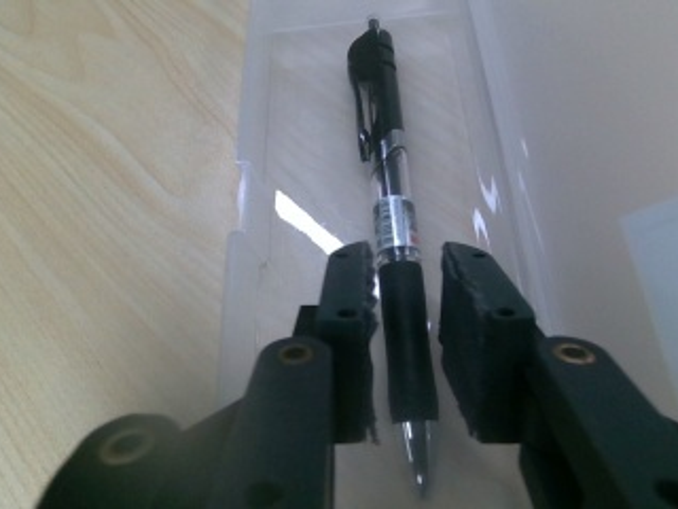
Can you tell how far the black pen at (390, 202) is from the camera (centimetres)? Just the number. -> 11.0
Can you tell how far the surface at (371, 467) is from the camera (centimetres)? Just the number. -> 10.7
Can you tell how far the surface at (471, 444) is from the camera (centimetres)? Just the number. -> 10.9
